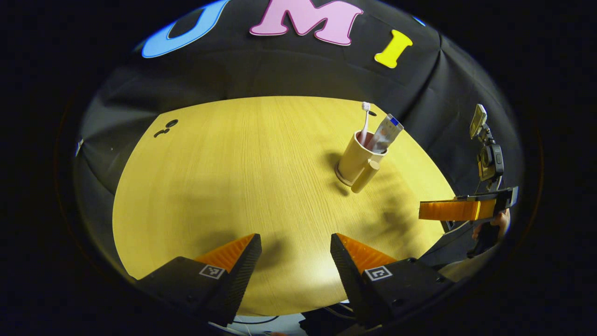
In camera coordinates, the wooden counter @ column 242, row 177 has a depth of 292 mm.
In camera coordinates, the point at column 211, row 218 has a depth of 228 mm.
In camera coordinates, the point at column 263, row 233 has a depth of 230 mm.
In camera coordinates, the point at column 298, row 71 has a depth of 444 mm.
In camera coordinates, the point at column 269, row 243 has a depth of 219 mm.
In camera coordinates, the point at column 420, row 157 has a depth of 441 mm.
The point at column 244, row 121 appears at a camera distance of 413 mm.
Along the camera's viewing axis, the point at column 391, row 252 is 223 mm out.
